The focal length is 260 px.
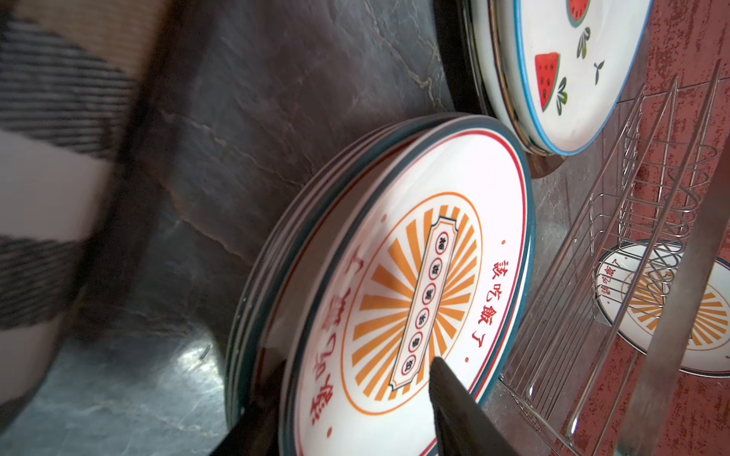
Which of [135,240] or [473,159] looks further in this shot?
[473,159]

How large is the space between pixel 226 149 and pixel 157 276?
0.156ft

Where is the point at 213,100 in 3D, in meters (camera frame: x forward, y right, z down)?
(0.087, -0.051, -0.040)

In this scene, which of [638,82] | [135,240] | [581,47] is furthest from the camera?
[638,82]

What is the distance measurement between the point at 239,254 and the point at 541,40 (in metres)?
0.19

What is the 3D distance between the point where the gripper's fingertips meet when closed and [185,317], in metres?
0.07

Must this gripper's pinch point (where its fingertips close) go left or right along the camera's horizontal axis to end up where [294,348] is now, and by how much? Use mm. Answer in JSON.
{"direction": "left", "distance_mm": 18}

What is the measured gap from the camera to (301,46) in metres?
0.10

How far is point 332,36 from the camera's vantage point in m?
0.11

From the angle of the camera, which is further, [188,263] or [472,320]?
[472,320]

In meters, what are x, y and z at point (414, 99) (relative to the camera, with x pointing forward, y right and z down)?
(0.139, 0.029, -0.065)

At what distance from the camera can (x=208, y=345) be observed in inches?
4.06

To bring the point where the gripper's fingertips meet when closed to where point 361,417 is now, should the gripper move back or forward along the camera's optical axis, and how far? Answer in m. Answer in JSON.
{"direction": "forward", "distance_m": 0.032}

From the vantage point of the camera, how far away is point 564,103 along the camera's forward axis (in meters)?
0.18

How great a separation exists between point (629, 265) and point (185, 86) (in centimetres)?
58.2

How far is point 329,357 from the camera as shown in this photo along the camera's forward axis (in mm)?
98

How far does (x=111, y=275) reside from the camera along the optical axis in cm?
8.1

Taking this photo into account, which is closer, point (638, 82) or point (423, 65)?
point (423, 65)

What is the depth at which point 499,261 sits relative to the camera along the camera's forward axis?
17.7 centimetres

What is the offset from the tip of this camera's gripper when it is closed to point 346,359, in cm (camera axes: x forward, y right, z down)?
(1.7, -0.6, 0.3)

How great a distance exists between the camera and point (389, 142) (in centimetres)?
9.0

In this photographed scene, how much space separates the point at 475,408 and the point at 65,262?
10.0 cm

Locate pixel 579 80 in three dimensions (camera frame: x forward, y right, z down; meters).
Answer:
(0.187, 0.160, -0.100)

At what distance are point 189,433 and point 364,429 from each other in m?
0.08

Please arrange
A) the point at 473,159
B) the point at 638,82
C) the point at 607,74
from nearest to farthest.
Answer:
the point at 473,159 < the point at 607,74 < the point at 638,82

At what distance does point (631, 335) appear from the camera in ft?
1.18

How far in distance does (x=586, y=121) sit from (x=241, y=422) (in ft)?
0.89
